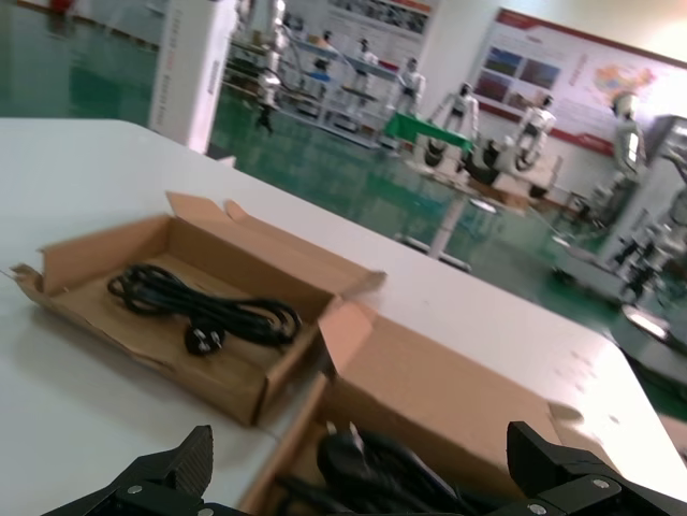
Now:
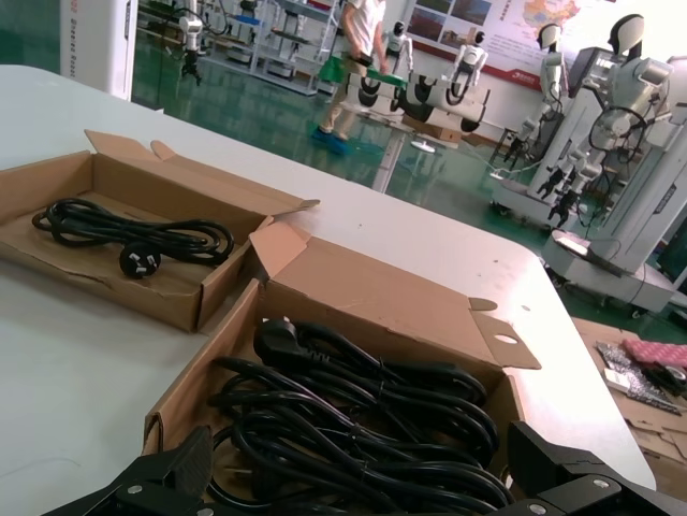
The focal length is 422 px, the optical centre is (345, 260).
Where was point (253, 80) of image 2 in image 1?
[320, 131]
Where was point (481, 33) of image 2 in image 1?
[549, 97]
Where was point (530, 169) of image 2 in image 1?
[599, 237]
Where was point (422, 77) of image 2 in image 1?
[490, 143]
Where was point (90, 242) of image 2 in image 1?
[158, 311]
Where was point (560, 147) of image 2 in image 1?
[633, 216]
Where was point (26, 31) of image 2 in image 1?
[126, 82]
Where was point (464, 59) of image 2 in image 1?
[530, 121]
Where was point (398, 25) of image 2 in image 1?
[465, 87]
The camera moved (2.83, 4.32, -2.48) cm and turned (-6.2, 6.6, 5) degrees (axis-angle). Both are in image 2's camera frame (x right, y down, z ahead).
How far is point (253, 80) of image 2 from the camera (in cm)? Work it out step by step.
In image 1: (320, 131)
Lens distortion: small
Corrected for the turn = (320, 131) rotated by (6.2, -6.6, -5) degrees = (255, 82)
Shift in x = 255 - 253 = 2 px, too small to triangulate
Estimated depth ≈ 468.2 cm
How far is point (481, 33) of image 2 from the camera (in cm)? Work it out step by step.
In image 1: (549, 97)
Lens distortion: small
Corrected for the turn = (549, 97) rotated by (6.2, -6.6, -5) degrees = (484, 36)
Shift in x = 484 - 481 = 3 px, too small to triangulate
Estimated depth ≈ 421.1 cm
